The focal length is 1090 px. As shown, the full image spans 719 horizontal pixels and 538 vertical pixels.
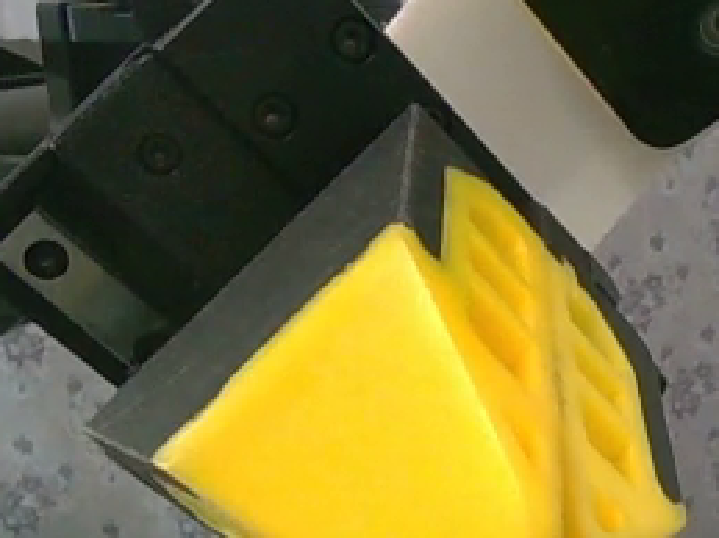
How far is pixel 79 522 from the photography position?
0.780m

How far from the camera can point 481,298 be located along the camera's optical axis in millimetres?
115

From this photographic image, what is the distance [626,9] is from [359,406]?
0.086 m

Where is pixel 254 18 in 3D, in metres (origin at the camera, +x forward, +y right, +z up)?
(0.153, -0.013, 0.033)

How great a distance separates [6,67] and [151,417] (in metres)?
0.212

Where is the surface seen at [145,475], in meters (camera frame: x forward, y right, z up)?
(0.119, -0.022, -0.022)

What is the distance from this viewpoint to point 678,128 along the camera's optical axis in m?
0.165

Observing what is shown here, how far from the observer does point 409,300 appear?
10.4cm

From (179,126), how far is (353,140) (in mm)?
24

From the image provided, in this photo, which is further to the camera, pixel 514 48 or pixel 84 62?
pixel 84 62

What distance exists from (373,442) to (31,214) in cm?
8.3

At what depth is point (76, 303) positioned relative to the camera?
0.547ft

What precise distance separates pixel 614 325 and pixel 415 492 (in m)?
0.064

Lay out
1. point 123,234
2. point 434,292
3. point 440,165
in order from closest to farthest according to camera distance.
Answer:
point 434,292 → point 440,165 → point 123,234

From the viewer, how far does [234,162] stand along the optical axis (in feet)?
0.521

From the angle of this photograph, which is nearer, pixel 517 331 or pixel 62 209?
pixel 517 331

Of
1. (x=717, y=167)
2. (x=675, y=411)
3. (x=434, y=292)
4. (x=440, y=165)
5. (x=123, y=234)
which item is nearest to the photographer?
(x=434, y=292)

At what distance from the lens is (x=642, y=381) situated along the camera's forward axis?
0.148 metres

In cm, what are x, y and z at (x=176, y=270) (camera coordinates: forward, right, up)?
(16.3, -2.6, -0.1)

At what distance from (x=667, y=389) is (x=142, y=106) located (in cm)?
69.9

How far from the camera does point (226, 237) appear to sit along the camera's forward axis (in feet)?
0.527

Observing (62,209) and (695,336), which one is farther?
(695,336)

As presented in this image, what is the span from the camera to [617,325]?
154 mm
